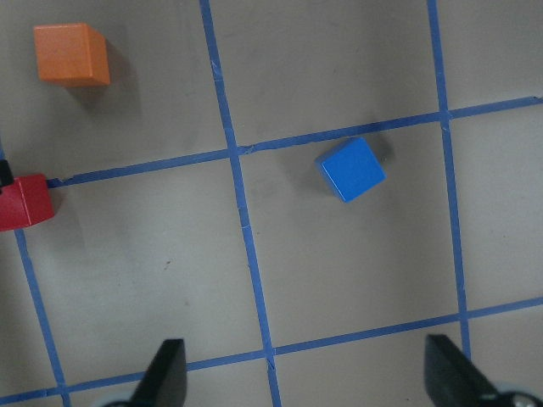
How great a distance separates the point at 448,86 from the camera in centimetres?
43.4

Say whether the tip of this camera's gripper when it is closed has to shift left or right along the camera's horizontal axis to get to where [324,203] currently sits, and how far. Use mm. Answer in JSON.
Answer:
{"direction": "right", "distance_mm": 46}

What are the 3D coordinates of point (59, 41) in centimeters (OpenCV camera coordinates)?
(-19.6, -14.9, 36.1)

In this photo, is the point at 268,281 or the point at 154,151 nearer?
the point at 154,151

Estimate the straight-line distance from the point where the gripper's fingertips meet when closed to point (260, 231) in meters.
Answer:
0.289

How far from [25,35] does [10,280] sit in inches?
10.45

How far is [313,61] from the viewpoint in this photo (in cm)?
42.2

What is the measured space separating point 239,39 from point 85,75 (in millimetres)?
157

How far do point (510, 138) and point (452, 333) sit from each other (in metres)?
0.239

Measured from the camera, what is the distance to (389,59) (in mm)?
426

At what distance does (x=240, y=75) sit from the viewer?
42.1 cm

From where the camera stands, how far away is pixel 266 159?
0.435 meters

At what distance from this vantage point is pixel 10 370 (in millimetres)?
456

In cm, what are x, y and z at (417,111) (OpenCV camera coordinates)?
(15.9, -10.2, 43.6)

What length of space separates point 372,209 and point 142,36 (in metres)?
0.310

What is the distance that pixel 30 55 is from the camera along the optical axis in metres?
0.407

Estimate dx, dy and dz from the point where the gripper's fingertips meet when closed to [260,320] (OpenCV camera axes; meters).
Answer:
(-0.026, 0.080, 0.303)

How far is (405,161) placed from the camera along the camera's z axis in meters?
0.444

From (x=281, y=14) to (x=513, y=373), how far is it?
51.0cm

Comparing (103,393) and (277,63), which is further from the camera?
(103,393)

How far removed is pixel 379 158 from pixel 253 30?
19.4 centimetres

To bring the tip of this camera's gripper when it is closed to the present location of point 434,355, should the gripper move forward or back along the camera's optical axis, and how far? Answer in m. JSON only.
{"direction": "back", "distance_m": 0.025}

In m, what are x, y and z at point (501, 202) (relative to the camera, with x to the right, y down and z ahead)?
(0.265, -0.002, 0.456)

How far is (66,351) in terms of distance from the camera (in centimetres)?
45.6
